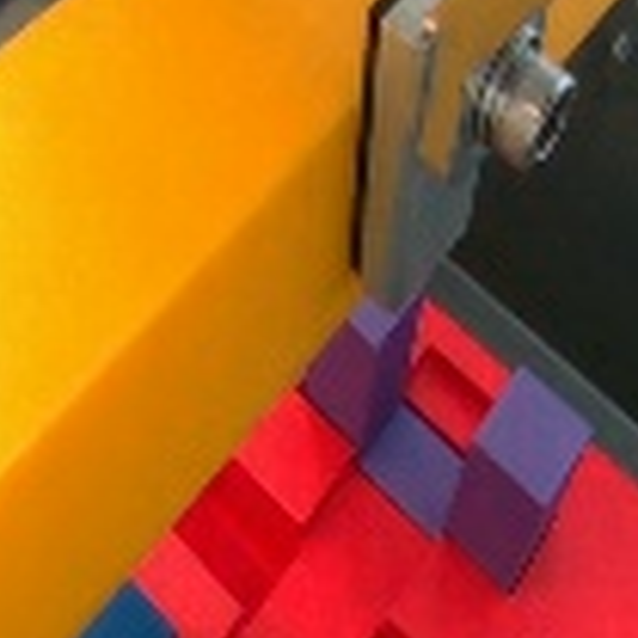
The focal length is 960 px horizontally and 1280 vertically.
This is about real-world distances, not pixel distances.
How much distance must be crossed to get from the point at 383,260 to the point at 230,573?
29.3 centimetres

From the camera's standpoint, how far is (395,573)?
0.373 meters

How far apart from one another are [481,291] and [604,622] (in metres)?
0.161

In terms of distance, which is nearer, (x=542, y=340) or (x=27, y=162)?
(x=27, y=162)

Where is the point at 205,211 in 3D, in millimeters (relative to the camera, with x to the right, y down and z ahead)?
(-13, -9, 107)

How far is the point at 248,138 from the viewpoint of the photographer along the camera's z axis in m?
0.113

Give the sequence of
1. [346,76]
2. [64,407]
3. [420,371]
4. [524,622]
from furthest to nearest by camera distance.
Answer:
[420,371], [524,622], [346,76], [64,407]

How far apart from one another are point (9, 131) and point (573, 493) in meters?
0.312

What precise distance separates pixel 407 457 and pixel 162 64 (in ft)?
0.955

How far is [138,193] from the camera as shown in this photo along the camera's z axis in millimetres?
107

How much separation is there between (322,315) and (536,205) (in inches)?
12.72

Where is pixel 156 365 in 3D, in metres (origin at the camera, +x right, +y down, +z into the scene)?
(-0.018, 0.004, 0.104)

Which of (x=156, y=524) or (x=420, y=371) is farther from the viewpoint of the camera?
(x=420, y=371)

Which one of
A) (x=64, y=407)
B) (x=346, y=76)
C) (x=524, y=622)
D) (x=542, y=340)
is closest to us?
(x=64, y=407)

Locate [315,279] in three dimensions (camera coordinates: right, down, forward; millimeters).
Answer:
(-1, -4, 131)

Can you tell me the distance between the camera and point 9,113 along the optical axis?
0.109m

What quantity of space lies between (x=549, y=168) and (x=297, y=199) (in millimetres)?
333

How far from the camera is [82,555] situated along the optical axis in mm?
110

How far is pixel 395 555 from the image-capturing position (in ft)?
1.234

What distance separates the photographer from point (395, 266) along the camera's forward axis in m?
0.129

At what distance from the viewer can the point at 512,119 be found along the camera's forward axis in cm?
10.7

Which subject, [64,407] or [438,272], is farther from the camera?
[438,272]

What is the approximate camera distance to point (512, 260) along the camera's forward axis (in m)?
0.467
